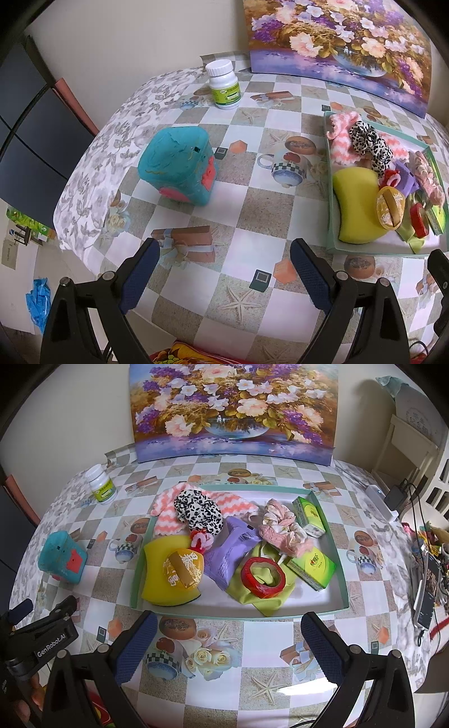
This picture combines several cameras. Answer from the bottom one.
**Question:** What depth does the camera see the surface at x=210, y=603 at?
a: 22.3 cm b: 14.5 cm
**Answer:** a: 22.3 cm

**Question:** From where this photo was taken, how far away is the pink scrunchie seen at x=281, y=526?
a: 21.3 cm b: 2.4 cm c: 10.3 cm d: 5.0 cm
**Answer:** a: 21.3 cm

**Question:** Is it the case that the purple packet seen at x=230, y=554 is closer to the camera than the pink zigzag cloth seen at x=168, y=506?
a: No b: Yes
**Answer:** b: Yes

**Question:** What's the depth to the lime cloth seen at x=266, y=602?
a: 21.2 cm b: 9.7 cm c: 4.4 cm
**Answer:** a: 21.2 cm

